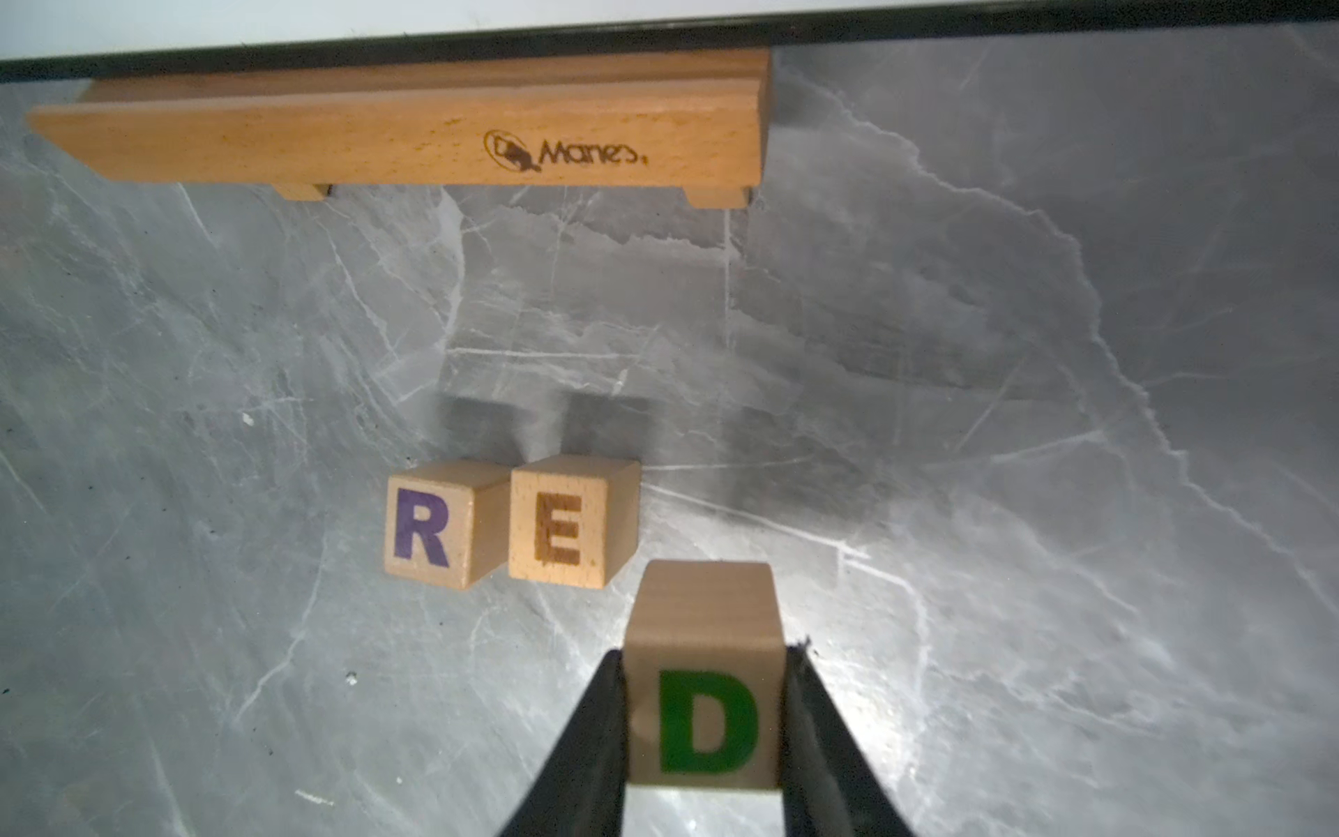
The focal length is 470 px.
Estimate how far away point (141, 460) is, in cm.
19.7
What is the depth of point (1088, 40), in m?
0.130
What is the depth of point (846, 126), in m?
0.142
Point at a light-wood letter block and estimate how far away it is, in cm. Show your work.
Location: (704, 643)
Edge pixels: (625, 672), (783, 676)
Size in the image = √((783 − 625)² + (676 − 672)²) = 158 px
Physical size ≈ 2.7 cm
Distance = focal length × physical size ÷ size in the image = 470 × 2.7 ÷ 158 = 8.0 cm
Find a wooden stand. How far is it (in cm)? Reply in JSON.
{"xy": [657, 117], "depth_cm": 9.6}
